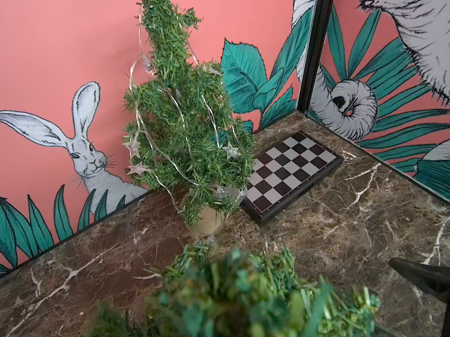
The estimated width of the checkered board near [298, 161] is 15 cm.
